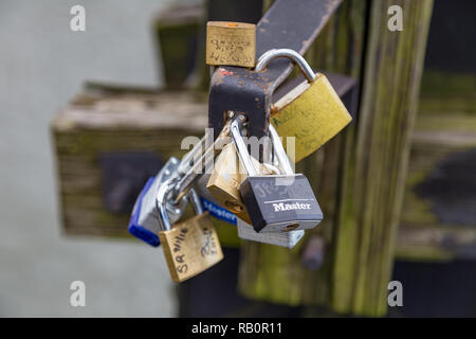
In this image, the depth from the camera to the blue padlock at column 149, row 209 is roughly 19.2 inches.
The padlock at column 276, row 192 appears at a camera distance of 16.4 inches.
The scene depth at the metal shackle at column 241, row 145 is 16.6 inches.
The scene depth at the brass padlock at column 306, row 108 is 18.3 inches.
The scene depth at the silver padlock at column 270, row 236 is 18.5 inches.
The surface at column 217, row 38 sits 16.8 inches from the camera.
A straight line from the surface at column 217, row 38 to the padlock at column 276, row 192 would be 3.3 inches long.
